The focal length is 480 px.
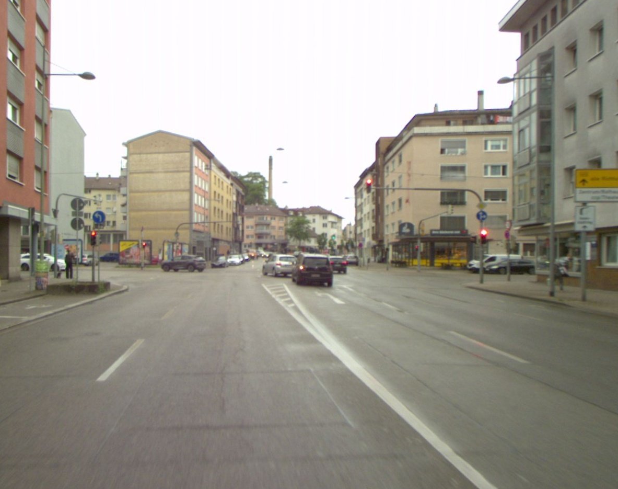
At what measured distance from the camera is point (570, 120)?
85.0ft

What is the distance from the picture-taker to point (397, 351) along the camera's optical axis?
27.5ft

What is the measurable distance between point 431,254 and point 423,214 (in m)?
10.4

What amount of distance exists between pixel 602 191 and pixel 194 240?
56368 millimetres

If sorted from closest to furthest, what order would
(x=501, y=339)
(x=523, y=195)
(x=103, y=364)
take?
(x=103, y=364)
(x=501, y=339)
(x=523, y=195)

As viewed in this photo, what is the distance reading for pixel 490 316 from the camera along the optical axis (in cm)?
1435

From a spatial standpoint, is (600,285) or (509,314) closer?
(509,314)

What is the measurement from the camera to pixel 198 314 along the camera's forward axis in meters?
13.2

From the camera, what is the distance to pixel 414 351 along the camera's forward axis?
27.5 feet

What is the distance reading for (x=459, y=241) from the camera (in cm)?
5944

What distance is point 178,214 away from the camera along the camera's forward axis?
6794 centimetres

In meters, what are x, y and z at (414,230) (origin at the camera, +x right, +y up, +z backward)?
(10.77, 1.42, -54.71)

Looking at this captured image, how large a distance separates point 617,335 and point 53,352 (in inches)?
477

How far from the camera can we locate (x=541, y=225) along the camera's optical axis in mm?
27751

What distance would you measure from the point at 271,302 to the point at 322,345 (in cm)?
784

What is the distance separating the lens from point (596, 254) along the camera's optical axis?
78.1 ft

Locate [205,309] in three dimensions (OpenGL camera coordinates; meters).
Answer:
(-3.32, -2.01, -14.38)

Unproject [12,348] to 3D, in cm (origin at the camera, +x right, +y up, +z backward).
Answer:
(-550, -191, -792)

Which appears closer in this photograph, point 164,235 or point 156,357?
point 156,357

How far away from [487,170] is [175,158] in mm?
40761

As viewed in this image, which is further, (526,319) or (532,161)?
(532,161)

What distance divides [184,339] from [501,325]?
312 inches

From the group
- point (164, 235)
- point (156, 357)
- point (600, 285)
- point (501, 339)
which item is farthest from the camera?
point (164, 235)
